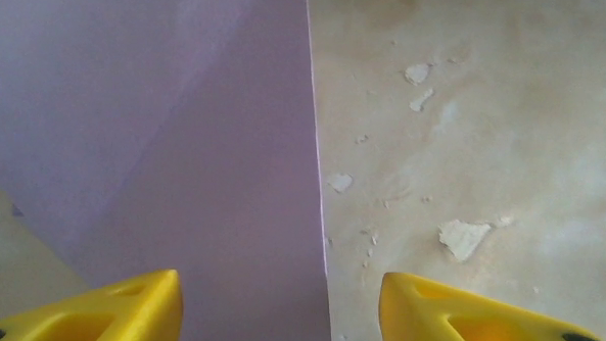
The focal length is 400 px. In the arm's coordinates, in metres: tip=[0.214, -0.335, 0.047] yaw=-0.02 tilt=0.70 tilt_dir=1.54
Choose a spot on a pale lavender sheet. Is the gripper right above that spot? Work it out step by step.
Pale lavender sheet: at (137, 134)
Spot straight below the gripper: (279, 283)
Offset right in the image ≈ -0.043 m
Offset up in the image ≈ 0.043 m
Image right, in the arm's axes = (cos(yaw), sin(yaw)) = (cos(-0.02), sin(-0.02)) = (1.000, -0.020)
Image up, in the arm's axes = (-sin(yaw), cos(yaw)) = (0.020, 1.000)
Move = offset right × image right + offset up × image up = -0.043 × (1.000, -0.020) + 0.043 × (0.020, 1.000) = (-0.042, 0.044) m
New position = tip + move = (0.214, -0.335) + (-0.042, 0.044) = (0.172, -0.291) m
Distance to move = √((-0.042)² + 0.044²) = 0.061 m
Lined up (within 0.02 m)? 0.061 ≥ 0.02, so no
